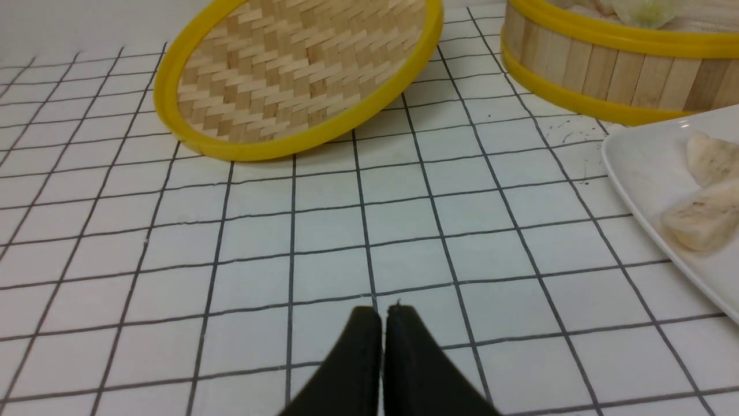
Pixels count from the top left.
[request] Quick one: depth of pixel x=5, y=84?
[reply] 51.5 centimetres.
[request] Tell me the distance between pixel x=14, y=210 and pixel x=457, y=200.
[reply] 31.1 centimetres.
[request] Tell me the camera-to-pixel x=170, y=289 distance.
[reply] 30.7 centimetres.
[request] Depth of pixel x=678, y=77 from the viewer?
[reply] 36.9 centimetres.
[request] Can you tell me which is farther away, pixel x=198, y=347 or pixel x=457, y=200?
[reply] Pixel x=457, y=200.
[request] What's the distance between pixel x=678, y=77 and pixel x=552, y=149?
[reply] 9.7 centimetres.
